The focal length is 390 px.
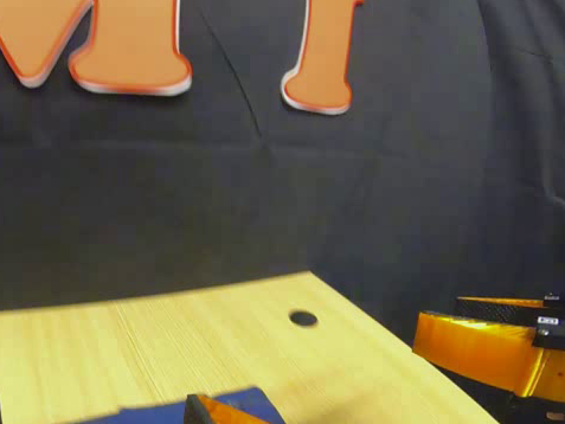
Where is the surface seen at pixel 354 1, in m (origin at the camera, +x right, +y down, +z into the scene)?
(0.107, -0.239, 0.342)

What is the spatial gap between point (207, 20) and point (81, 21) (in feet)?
0.337

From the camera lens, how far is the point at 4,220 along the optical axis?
10.70 inches

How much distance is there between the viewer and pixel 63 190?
11.31 inches

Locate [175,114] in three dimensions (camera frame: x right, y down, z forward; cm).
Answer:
(-8.5, -9.5, 30.5)

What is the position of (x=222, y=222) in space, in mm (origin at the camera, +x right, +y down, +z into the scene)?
(-64, 12, 400)

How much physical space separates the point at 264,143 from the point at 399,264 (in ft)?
1.402

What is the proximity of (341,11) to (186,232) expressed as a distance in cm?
31.3

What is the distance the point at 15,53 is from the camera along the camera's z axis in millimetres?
206

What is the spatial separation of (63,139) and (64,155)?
17mm

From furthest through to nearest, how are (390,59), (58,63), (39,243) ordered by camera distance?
(390,59), (39,243), (58,63)

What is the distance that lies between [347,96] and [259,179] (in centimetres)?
14.4

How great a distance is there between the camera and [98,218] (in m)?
0.322

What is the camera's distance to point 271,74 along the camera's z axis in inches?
13.16

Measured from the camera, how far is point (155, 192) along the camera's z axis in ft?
1.109

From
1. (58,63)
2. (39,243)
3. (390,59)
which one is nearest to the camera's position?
(58,63)

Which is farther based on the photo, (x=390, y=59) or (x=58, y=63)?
(x=390, y=59)

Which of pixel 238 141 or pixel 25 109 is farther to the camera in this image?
pixel 238 141

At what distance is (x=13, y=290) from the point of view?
31.8 centimetres

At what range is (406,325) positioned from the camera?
85.8 cm

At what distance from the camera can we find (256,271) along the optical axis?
0.479 m

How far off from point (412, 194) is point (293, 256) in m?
0.231
